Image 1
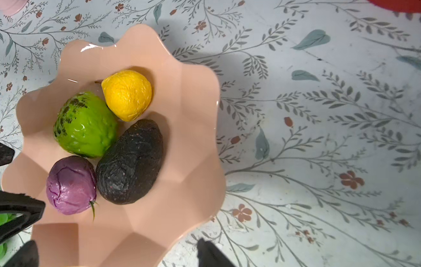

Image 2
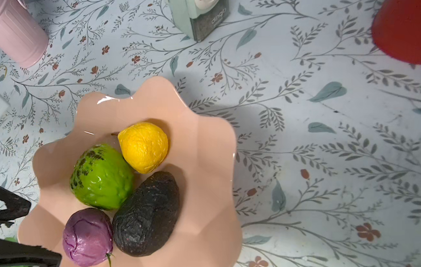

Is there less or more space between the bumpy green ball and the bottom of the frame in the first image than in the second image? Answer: More
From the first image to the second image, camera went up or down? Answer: Up
